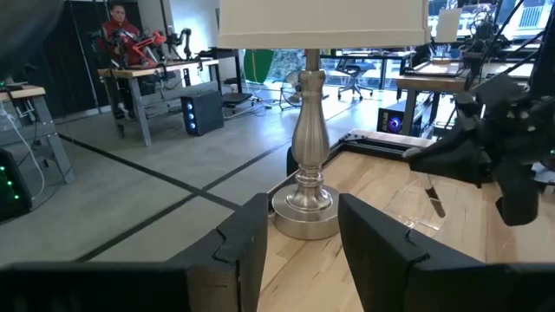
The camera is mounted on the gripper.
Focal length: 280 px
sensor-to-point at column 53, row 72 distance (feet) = 13
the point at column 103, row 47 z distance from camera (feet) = 11
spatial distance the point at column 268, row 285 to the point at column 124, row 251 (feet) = 5
